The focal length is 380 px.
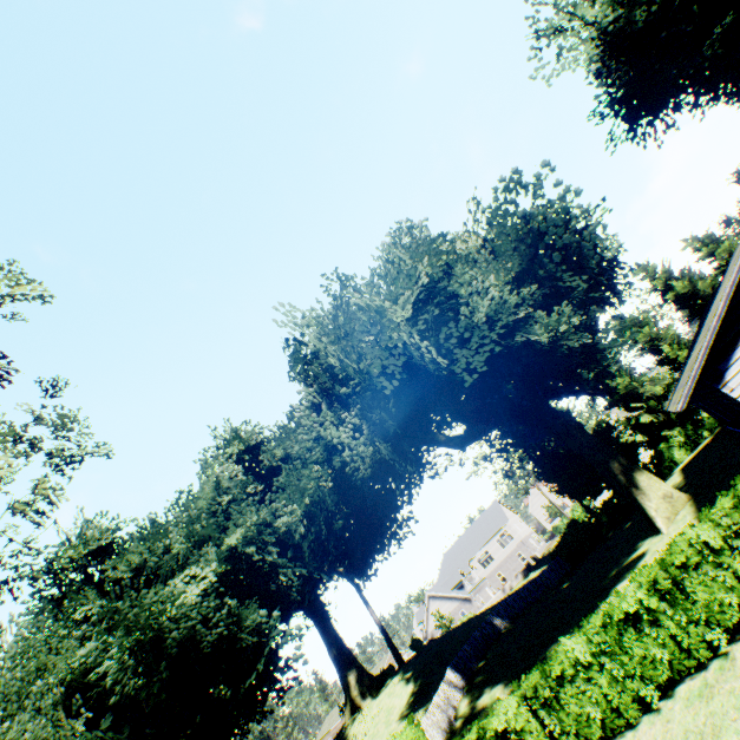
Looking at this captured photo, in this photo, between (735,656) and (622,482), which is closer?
(735,656)

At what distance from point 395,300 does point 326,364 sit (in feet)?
28.2

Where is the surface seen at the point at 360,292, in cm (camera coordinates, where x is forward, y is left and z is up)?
(3083, 79, 634)

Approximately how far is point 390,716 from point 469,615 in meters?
20.7

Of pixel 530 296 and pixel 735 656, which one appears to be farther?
pixel 530 296

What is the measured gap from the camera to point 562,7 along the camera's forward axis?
18.2 metres

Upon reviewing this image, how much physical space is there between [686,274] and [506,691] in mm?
37666

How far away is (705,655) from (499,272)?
48.9 feet

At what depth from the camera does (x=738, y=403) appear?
40.5ft

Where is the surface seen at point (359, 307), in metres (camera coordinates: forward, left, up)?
(18.38, 0.53, 3.03)

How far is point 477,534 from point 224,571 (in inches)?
2153

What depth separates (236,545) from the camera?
94.0 feet

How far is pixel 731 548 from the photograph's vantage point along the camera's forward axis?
835cm

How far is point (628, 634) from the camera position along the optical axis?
28.7 ft

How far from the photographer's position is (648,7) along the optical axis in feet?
57.6

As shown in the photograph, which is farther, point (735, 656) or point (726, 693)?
point (735, 656)

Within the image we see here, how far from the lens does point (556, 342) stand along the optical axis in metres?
17.6

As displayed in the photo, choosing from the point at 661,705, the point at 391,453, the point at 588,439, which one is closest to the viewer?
the point at 661,705

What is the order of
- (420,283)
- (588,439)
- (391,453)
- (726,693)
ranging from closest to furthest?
(726,693) → (420,283) → (391,453) → (588,439)

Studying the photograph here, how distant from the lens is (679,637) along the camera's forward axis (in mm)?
8244

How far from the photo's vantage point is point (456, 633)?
34.7 m

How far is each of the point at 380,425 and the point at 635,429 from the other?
26595mm

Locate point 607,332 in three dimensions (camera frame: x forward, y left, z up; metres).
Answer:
(26.00, -16.32, 2.59)
